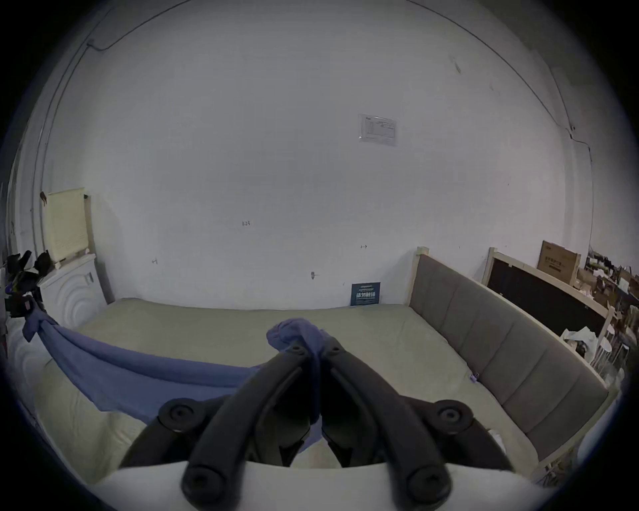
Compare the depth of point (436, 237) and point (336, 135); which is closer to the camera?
point (336, 135)
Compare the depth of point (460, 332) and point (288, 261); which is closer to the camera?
point (460, 332)
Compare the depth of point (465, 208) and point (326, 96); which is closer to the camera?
point (326, 96)
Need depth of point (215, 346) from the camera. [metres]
0.659 meters
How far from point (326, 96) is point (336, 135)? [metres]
0.232 meters
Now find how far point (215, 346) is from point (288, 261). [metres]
0.539 meters
